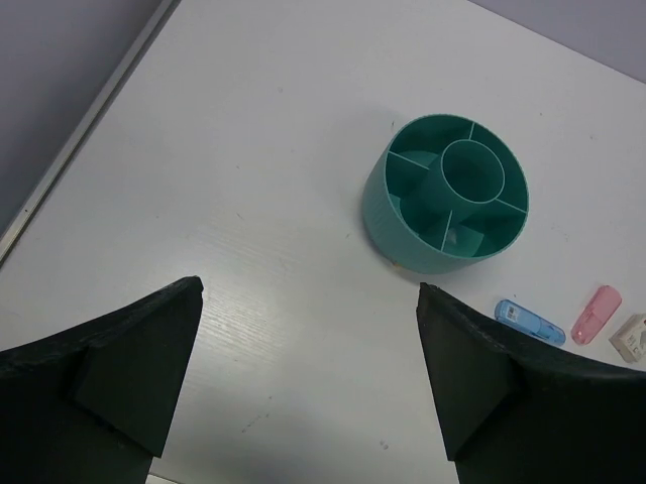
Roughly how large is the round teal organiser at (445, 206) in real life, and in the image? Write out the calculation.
Actual size ≈ 16.3 cm
Edge pixels: (364, 220), (518, 164)
Size in pixels = √((518 - 364)² + (220 - 164)²) = 164 px
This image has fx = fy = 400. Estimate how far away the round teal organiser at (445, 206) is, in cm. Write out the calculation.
Distance from the camera = focal length · actual size / size in pixels = 400 · 16.3 / 164 = 39.8 cm
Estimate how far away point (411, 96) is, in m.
0.506
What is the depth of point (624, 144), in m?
0.559
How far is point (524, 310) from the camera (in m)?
0.436
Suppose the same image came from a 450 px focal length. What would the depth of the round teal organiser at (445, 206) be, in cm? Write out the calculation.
Distance from the camera = focal length · actual size / size in pixels = 450 · 16.3 / 164 = 44.7 cm
